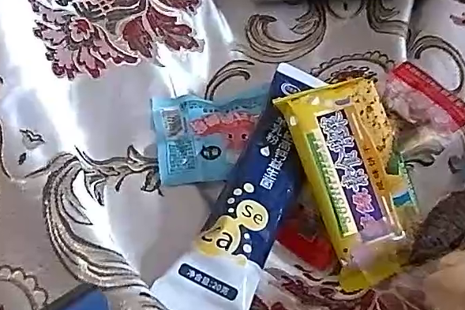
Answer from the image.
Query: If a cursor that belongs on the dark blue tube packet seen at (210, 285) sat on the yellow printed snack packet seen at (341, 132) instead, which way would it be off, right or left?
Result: right
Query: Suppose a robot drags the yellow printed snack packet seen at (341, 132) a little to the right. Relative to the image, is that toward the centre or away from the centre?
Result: away from the centre
